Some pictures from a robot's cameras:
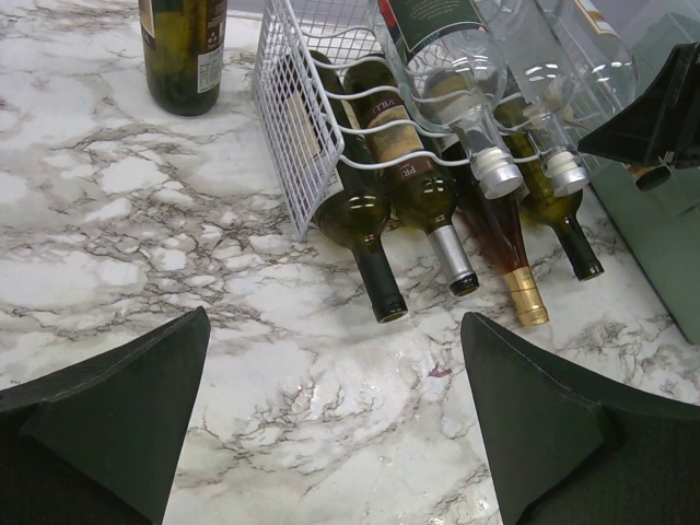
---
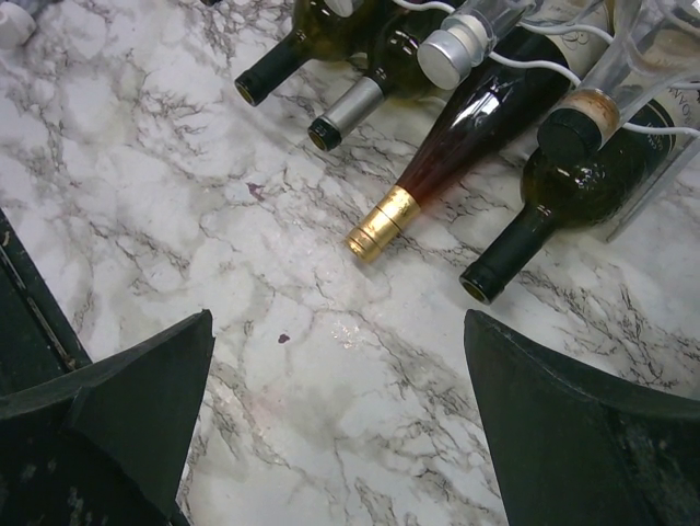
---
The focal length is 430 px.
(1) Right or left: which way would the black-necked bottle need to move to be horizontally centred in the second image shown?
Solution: left
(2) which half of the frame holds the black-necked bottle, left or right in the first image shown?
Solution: left
